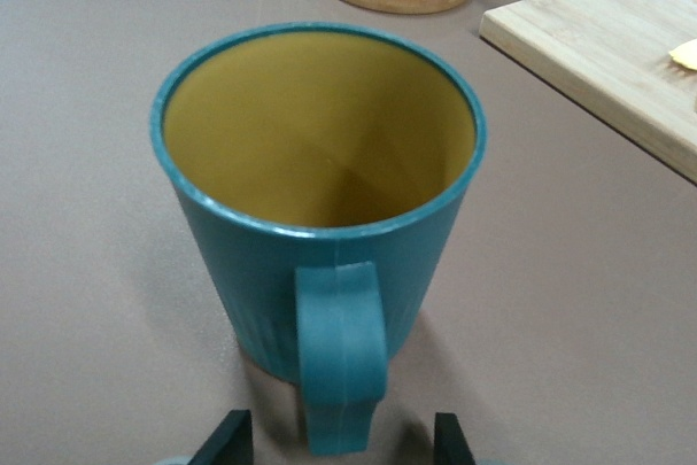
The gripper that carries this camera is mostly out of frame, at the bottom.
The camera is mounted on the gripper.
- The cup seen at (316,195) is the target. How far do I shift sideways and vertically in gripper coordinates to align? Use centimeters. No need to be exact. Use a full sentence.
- The alignment correction needed for the cup seen at (316,195) in the gripper's own frame is 1 centimeter left and 9 centimeters up.
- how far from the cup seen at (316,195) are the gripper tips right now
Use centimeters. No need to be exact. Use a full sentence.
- Measured at the fingertips, my distance to the cup seen at (316,195) is 10 centimeters.
